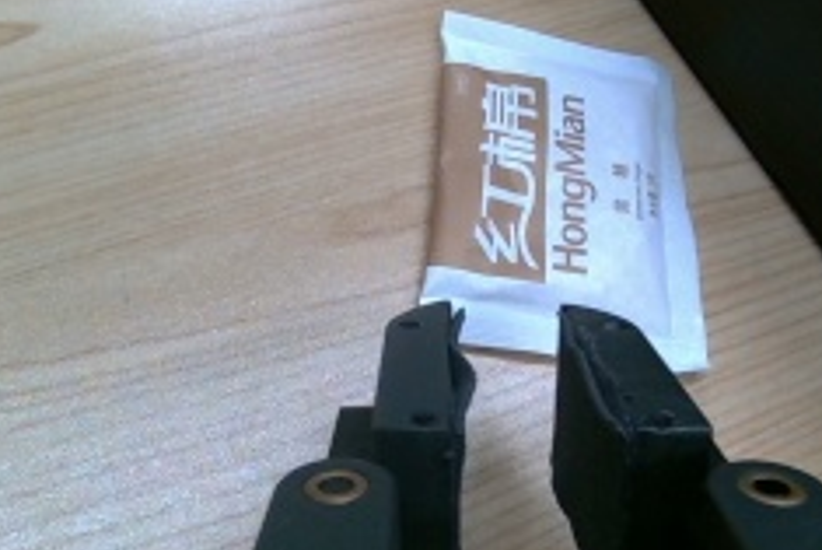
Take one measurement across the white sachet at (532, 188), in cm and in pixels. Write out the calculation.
Real size ≈ 4.8 cm
Edges: (437, 181), (685, 200)
Apparent size = sqrt((685 - 437)^2 + (200 - 181)^2) = 249 px
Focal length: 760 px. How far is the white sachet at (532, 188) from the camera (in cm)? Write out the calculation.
Depth = focal length * real size / apparent size = 760 * 4.8 / 249 = 14.7 cm
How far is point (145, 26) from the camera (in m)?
0.134
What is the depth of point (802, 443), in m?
0.128
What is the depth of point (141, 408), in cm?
10.8
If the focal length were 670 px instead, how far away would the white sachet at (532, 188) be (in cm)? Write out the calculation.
Depth = focal length * real size / apparent size = 670 * 4.8 / 249 = 12.9 cm
